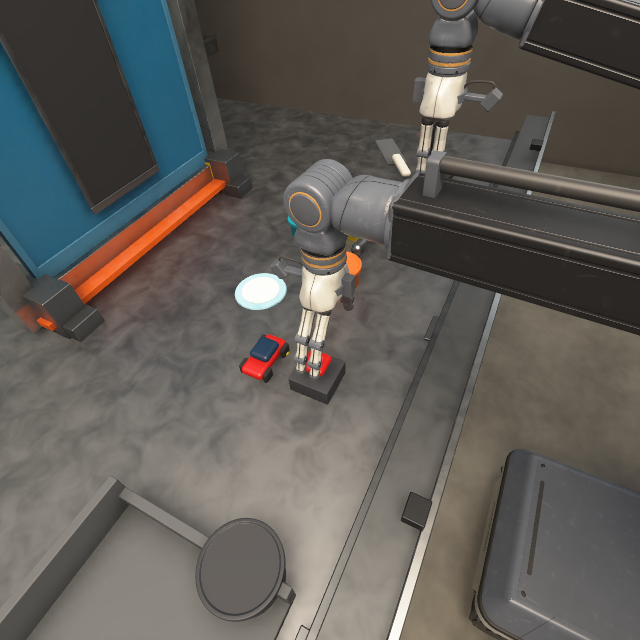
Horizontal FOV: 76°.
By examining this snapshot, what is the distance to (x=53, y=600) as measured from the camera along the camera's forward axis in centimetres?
54.1

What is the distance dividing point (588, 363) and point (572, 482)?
2.424 ft

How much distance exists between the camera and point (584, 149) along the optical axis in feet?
8.48

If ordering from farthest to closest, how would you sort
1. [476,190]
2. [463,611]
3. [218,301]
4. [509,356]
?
1. [509,356]
2. [463,611]
3. [218,301]
4. [476,190]

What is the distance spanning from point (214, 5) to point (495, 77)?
2113 millimetres

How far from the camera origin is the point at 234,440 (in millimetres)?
714

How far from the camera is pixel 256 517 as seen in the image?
626mm

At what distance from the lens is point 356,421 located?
726 millimetres

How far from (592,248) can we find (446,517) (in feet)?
3.96

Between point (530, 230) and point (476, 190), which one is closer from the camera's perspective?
point (530, 230)

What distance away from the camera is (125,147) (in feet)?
3.12

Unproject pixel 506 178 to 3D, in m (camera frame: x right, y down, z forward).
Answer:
(0.157, -0.119, 0.341)

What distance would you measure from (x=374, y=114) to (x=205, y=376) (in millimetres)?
2847

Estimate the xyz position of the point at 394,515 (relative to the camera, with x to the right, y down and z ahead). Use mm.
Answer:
(100, 263, 547)

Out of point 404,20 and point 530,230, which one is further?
point 404,20

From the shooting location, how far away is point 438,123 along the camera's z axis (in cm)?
60.9

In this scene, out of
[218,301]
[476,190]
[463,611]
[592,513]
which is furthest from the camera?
[463,611]

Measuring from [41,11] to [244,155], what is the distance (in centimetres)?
75.8

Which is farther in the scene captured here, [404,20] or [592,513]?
[404,20]

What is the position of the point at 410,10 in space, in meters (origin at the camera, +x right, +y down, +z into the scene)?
(0.557, -1.903, 2.498)

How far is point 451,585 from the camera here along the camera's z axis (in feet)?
3.85

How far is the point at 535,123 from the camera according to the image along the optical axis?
1316 millimetres

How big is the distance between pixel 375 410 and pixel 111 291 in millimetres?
705
